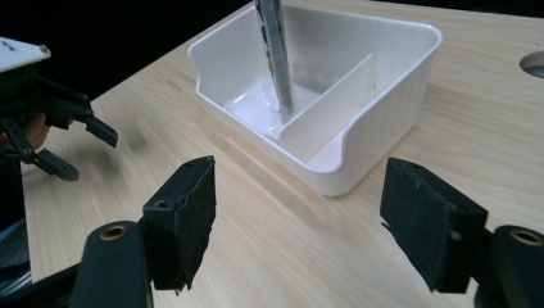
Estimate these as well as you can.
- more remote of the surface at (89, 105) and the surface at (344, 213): The surface at (89, 105)
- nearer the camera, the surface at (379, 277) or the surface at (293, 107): The surface at (379, 277)
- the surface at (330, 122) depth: 10.7 in
